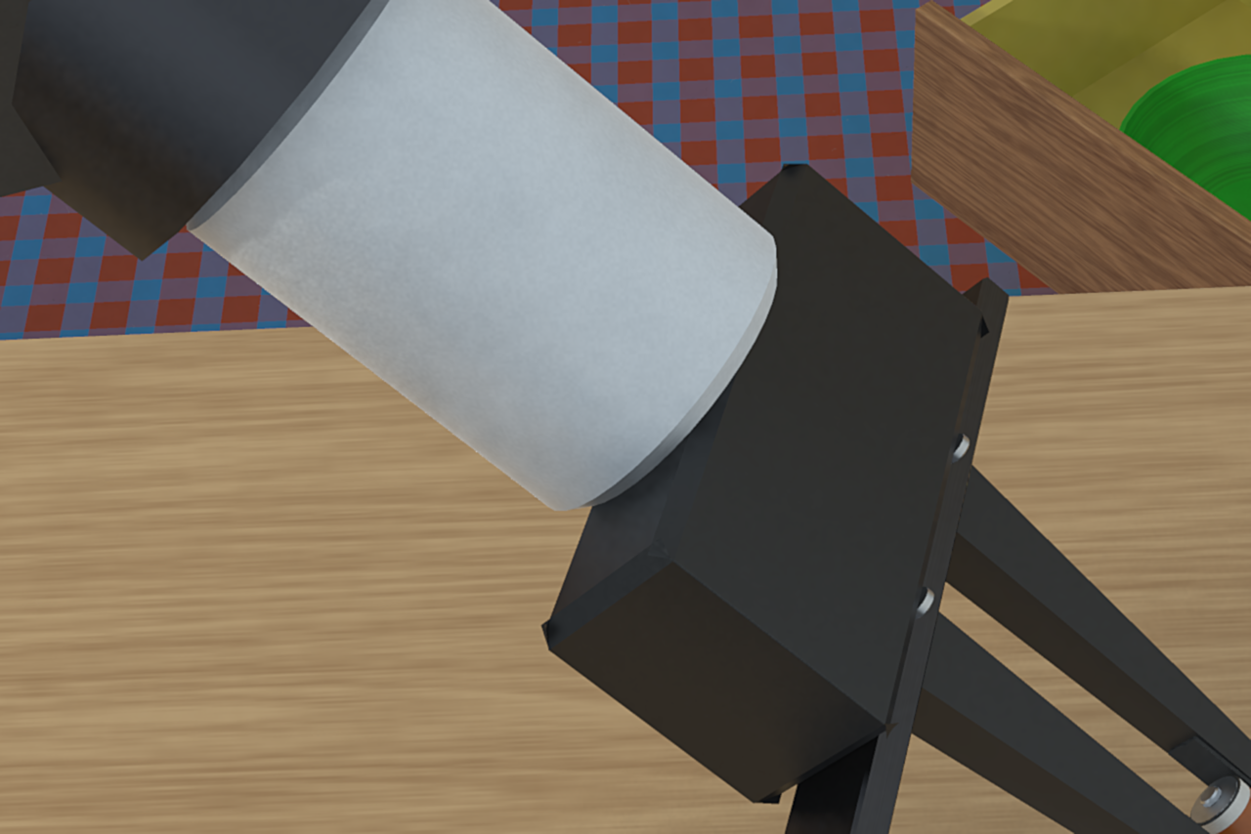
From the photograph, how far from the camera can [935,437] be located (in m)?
0.40

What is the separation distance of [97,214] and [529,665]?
271 millimetres

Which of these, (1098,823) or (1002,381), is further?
(1002,381)

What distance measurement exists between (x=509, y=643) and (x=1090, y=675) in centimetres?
21.8

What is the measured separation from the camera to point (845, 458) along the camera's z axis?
381 mm

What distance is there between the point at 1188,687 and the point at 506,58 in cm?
15.6

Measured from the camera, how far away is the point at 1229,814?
0.42 metres

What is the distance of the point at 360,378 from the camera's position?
26.39 inches

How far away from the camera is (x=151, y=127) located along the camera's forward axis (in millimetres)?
337

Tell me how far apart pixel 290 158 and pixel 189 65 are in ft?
0.07

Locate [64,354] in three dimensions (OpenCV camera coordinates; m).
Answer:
(-0.144, -0.016, 0.682)

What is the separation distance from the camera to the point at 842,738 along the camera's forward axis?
36.1 cm

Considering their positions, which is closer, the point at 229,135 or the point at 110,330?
the point at 229,135

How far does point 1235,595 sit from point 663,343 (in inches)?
11.32

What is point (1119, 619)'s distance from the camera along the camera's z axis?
0.42 m

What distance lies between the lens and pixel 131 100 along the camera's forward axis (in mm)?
335

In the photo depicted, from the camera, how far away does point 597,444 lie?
1.195 feet

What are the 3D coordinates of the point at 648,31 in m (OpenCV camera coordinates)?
(0.016, -0.275, 1.892)

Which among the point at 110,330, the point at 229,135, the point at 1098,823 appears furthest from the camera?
the point at 110,330

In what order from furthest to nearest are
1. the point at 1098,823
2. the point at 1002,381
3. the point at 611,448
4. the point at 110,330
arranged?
1. the point at 110,330
2. the point at 1002,381
3. the point at 1098,823
4. the point at 611,448

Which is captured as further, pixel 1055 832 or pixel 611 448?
pixel 1055 832

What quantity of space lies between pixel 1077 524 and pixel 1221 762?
0.672ft

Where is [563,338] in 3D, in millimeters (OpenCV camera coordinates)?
(-8, -11, 357)
